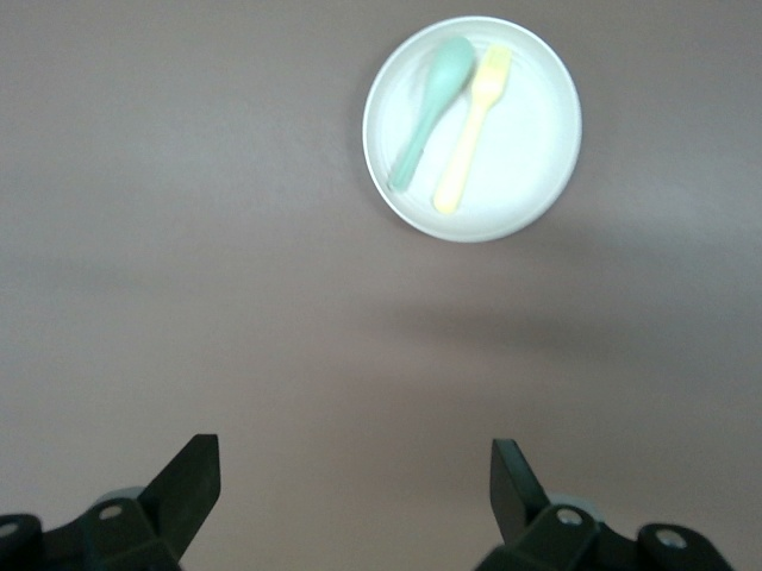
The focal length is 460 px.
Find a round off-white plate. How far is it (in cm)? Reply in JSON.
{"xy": [530, 131], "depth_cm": 44.1}
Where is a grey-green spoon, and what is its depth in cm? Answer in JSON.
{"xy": [432, 108], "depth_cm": 42.9}
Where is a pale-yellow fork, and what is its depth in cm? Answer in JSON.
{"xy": [472, 131], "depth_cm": 44.1}
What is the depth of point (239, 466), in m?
0.532
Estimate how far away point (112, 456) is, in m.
0.540
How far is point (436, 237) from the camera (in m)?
0.469
